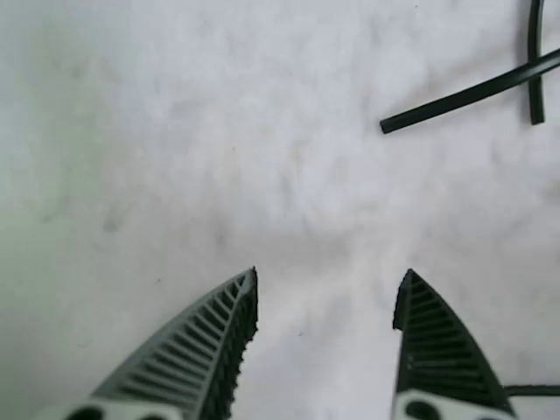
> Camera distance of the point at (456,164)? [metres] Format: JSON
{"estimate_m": 0.125}
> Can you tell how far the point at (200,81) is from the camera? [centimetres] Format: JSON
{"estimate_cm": 13.0}
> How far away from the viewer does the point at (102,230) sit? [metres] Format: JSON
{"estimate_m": 0.136}
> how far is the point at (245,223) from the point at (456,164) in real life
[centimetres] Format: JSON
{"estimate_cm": 6.9}
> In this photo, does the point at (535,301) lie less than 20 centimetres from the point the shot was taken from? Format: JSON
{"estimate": true}
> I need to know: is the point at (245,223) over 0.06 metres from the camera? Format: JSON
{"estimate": true}
